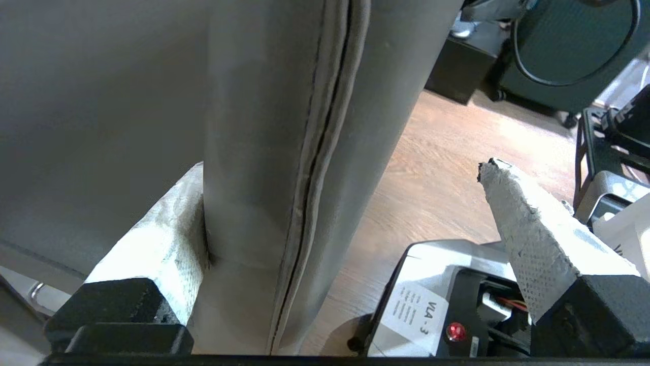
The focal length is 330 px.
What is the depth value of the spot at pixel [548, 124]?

1.52 m

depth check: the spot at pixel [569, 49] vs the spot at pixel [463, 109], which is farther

the spot at pixel [463, 109]

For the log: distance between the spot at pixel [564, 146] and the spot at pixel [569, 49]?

0.43 m

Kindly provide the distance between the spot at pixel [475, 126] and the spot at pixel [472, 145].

0.14 m

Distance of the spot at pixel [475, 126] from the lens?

1.40 m

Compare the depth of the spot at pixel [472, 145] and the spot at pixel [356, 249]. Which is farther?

the spot at pixel [472, 145]

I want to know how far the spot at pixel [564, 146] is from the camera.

1.44 m

